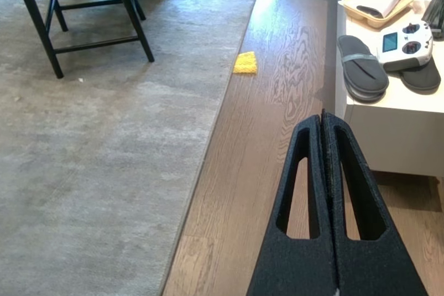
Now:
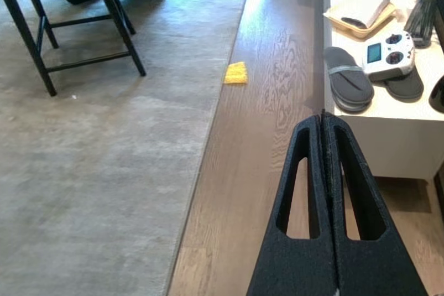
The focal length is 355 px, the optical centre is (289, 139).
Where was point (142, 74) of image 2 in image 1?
[151, 60]
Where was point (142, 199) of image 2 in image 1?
[144, 185]
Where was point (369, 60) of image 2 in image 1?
[384, 49]
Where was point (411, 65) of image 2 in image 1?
[428, 55]
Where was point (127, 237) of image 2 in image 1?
[127, 223]
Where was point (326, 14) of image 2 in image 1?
[341, 2]
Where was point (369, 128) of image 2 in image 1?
[382, 120]
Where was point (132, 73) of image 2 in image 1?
[141, 58]
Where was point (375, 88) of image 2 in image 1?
[389, 78]
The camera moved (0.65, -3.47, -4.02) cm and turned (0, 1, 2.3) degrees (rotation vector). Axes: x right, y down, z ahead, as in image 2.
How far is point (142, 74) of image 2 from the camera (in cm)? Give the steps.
Match in image 1: (151, 60)
Lens distortion: small
Corrected for the turn = (151, 60) rotated by (0, -1, -2.3) degrees = (141, 65)
Parallax in y = 65 − 74 = -9 px, too small to triangulate
Estimated depth ≈ 170.6 cm
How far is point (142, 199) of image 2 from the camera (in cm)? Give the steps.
Match in image 1: (144, 185)
Lens distortion: small
Corrected for the turn = (144, 185) rotated by (0, -1, -2.3) degrees = (139, 191)
Parallax in y = 191 − 199 = -8 px, too small to triangulate
Estimated depth ≈ 128.2 cm
